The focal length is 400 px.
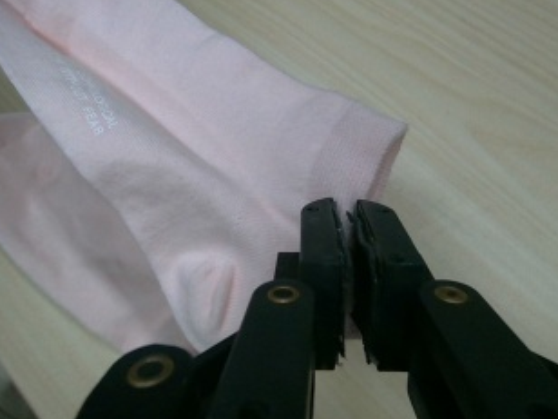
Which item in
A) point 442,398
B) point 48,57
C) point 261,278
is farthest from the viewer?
point 48,57

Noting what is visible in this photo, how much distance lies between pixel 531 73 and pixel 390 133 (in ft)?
0.550

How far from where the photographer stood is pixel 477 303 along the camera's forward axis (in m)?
0.065

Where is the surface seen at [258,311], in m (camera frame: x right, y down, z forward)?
(-0.003, 0.017, 0.065)

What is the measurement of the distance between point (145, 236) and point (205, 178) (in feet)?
0.070

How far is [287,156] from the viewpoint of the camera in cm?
9.9

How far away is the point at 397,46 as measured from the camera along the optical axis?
0.223m

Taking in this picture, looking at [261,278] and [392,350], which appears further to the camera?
[261,278]

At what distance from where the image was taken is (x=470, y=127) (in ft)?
0.669

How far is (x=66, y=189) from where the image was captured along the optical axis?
8.06 inches

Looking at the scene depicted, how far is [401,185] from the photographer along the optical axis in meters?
0.198

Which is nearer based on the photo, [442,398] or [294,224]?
[442,398]

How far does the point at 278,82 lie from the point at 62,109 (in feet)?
0.199

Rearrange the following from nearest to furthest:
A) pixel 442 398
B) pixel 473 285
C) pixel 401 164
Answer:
pixel 442 398
pixel 473 285
pixel 401 164

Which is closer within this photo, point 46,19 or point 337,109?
point 337,109

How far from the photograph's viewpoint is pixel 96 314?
0.191 meters

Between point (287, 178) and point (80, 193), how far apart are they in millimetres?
144

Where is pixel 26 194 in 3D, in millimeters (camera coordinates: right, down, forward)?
(-128, -7, 210)

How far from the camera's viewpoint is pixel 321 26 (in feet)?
0.763

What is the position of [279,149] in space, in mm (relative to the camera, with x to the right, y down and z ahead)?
(0, -15, 100)

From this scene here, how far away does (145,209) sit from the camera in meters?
0.101

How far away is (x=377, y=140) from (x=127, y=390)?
3.03 inches

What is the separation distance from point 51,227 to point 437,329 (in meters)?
0.198
